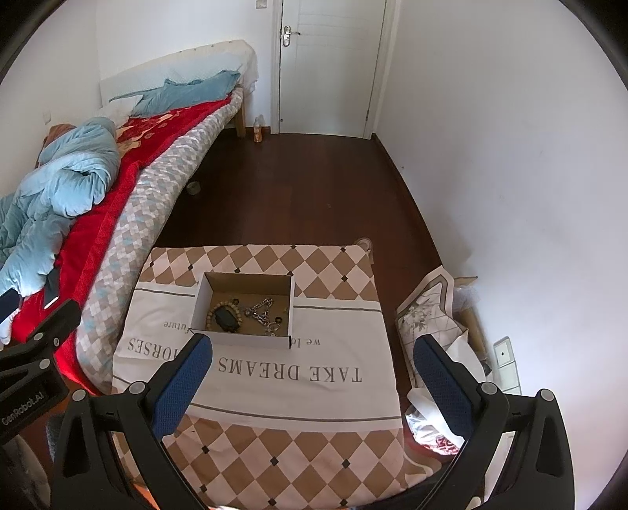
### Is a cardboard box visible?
Yes.

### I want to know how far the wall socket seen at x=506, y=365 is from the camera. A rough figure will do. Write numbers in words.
Fifty-seven centimetres.

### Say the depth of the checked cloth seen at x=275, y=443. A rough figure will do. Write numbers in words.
Thirty-three centimetres.

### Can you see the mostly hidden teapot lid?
No.

